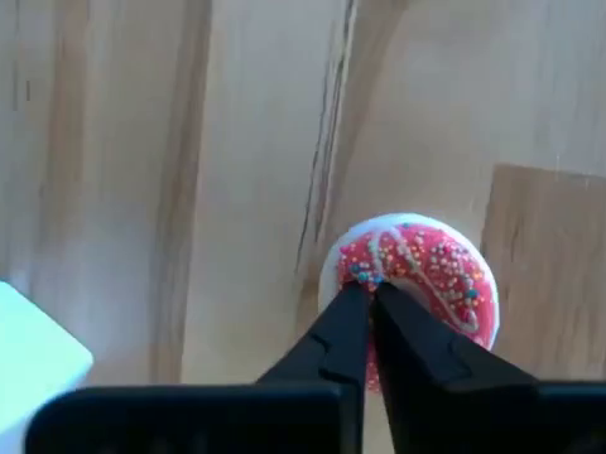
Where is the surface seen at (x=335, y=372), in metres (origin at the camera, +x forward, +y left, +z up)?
(0.062, -0.005, -0.022)

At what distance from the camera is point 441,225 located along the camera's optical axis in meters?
0.10

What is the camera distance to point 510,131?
108 mm

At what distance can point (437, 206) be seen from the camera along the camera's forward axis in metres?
0.12

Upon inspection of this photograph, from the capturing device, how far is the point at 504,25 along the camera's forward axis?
0.11 metres

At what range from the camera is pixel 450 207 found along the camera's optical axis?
0.377ft

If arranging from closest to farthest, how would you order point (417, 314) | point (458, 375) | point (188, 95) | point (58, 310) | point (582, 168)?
point (458, 375) < point (417, 314) < point (582, 168) < point (188, 95) < point (58, 310)

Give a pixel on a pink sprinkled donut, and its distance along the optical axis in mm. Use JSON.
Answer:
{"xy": [414, 290], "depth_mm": 98}

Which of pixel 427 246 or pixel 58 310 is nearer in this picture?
pixel 427 246

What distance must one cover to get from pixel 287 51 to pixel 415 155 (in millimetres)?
49

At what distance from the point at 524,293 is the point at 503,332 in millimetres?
13

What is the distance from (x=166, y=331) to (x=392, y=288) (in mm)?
85

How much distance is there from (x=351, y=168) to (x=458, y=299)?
4.9 cm

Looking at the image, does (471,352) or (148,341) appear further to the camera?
(148,341)

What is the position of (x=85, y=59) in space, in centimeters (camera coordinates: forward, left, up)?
(14.3, 7.2, 5.6)

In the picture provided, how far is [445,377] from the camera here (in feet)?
0.19

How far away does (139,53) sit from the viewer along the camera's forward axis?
13.7 cm

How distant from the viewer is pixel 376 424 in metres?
0.12
